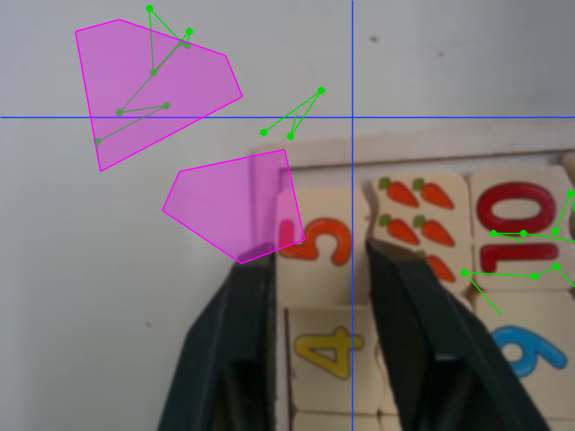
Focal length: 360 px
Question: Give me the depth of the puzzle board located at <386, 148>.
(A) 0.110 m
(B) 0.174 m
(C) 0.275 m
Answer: A

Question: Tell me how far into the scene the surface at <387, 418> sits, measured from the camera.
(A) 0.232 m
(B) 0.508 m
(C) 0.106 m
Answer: C

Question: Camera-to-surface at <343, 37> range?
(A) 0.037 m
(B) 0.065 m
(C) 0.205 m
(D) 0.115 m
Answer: D

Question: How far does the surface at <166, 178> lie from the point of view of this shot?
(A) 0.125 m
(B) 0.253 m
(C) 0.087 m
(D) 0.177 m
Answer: A

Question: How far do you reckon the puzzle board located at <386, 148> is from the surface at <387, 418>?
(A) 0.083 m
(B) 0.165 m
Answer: A

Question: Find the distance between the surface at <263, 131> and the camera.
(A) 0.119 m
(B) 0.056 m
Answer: A

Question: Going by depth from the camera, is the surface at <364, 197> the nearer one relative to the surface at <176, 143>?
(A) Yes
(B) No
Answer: A

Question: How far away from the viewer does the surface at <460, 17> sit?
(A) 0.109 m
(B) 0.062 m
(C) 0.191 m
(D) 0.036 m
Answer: A

